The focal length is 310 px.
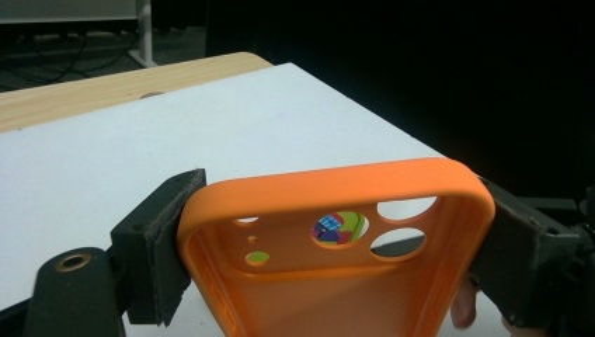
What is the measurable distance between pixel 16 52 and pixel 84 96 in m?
1.623

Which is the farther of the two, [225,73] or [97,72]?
[97,72]

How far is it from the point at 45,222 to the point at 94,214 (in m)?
0.030

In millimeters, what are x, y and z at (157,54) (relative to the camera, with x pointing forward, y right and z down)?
(1852, -853, -701)

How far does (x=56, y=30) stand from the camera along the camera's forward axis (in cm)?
164.2

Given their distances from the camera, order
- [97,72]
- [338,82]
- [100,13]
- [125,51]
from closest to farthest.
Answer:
[338,82], [100,13], [97,72], [125,51]

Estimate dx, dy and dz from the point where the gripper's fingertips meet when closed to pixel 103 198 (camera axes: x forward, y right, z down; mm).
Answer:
(130, -166, 17)

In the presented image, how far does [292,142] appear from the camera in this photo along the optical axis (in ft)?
1.219

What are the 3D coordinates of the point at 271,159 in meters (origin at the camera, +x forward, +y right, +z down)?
(0.338, -0.029, -0.010)

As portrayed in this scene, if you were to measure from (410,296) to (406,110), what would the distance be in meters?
0.865

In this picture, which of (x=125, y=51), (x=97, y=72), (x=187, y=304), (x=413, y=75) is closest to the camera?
(x=187, y=304)

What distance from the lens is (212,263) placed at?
0.282ft

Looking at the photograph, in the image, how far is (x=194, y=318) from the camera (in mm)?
198

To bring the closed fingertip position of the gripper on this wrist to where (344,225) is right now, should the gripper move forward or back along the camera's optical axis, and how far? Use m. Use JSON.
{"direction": "forward", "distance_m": 0.168}

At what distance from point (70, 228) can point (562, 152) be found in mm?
817

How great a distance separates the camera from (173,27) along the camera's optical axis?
7.041 ft

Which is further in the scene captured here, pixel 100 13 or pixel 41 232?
pixel 100 13

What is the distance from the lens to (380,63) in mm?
926

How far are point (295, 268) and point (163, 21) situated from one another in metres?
2.407

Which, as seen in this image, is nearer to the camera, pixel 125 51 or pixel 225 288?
pixel 225 288

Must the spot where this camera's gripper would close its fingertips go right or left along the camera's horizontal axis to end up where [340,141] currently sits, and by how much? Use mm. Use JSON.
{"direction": "right", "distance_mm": 47}

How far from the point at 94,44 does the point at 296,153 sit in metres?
1.904

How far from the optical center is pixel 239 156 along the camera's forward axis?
0.327m

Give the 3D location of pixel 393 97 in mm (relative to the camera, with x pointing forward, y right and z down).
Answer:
(914, 289, -214)

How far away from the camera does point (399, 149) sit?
1.393ft

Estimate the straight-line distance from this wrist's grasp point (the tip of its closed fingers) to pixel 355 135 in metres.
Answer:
0.322

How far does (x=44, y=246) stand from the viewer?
20.5 cm
